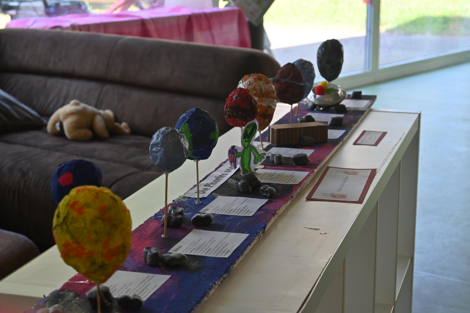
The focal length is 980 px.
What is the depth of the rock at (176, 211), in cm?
149.7
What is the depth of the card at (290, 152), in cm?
198.8
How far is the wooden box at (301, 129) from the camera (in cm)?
206.9
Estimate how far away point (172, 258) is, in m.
1.310
